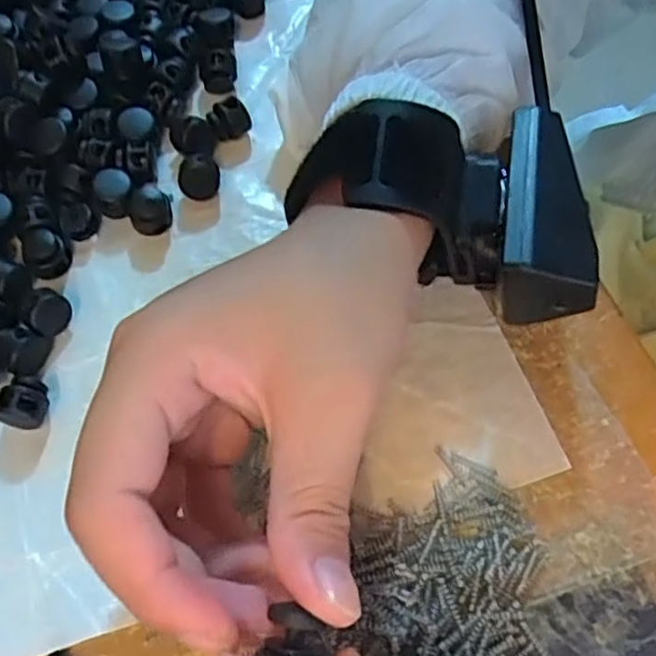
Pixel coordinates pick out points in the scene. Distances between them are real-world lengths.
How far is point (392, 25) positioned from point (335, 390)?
0.140m

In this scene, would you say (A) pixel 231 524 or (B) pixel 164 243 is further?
(B) pixel 164 243

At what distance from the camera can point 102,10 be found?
0.326m

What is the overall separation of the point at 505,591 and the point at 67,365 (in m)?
0.172

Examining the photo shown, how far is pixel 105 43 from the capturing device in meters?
0.309

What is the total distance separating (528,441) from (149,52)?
23.4 cm

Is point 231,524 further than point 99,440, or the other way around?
point 231,524

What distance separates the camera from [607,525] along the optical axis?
0.228 m

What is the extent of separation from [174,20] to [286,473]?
244 mm

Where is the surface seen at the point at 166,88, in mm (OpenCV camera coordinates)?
(-70, -103, 305)

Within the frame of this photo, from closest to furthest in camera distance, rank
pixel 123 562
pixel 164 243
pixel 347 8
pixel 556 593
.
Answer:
1. pixel 123 562
2. pixel 556 593
3. pixel 347 8
4. pixel 164 243

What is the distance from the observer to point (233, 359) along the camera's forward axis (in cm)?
16.9

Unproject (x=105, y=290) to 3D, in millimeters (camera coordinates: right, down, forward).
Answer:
(-87, -14, 272)

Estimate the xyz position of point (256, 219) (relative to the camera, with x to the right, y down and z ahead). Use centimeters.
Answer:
(-2.9, -4.4, 28.9)

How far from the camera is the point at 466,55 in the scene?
0.239 meters

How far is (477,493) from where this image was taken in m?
0.232

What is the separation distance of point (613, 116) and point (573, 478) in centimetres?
36.8

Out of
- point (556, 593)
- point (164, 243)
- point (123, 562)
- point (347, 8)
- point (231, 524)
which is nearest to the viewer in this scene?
point (123, 562)

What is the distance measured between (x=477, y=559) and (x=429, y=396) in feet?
0.193

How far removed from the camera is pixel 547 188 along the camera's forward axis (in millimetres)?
226

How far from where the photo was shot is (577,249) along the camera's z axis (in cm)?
21.5

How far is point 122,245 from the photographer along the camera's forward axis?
0.933 feet
